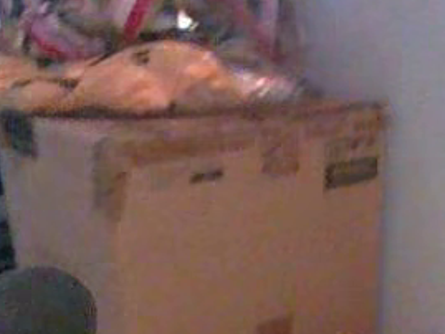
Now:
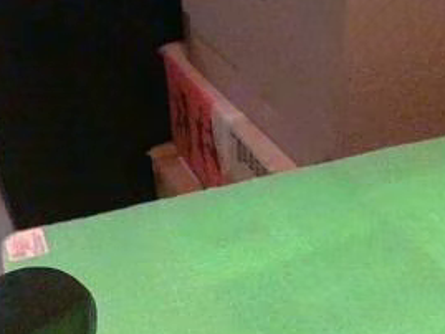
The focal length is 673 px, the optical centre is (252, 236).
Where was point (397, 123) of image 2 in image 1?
out of view
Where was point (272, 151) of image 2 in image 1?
out of view
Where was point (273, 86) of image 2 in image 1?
out of view
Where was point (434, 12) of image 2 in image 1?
[210, 329]
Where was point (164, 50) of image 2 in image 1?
out of view
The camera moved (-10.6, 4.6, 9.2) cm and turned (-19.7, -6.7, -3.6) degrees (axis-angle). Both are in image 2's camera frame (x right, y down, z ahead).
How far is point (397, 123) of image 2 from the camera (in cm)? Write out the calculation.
Same point in image 1: out of view, so can't triangulate
Depth ~ 56.8 cm
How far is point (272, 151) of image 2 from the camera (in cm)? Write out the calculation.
Same point in image 1: out of view, so can't triangulate
Depth ~ 64.9 cm
